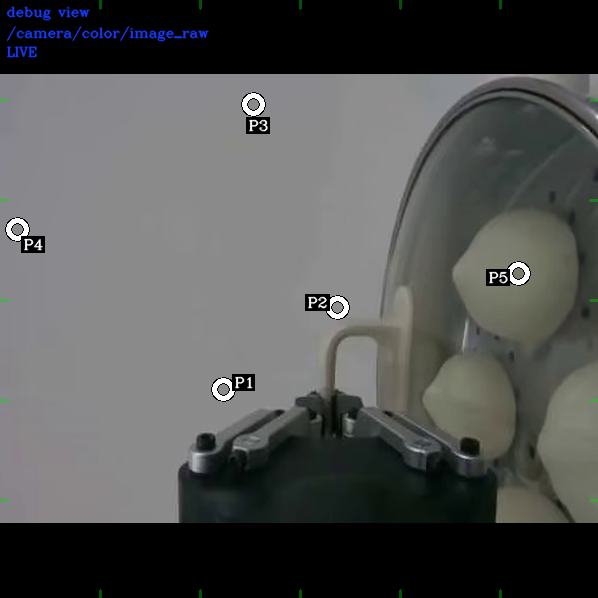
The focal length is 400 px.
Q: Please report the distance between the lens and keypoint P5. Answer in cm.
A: Its depth is about 23.2 centimeters.
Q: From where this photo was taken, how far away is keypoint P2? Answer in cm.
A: I'd estimate 50.8 centimeters.
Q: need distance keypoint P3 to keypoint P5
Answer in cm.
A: Roughly 38.7 centimeters.
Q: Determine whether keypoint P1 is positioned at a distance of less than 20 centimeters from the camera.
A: no
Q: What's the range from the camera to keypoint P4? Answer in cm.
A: The camera is 48.6 centimeters from keypoint P4.
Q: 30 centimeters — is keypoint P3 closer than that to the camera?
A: no
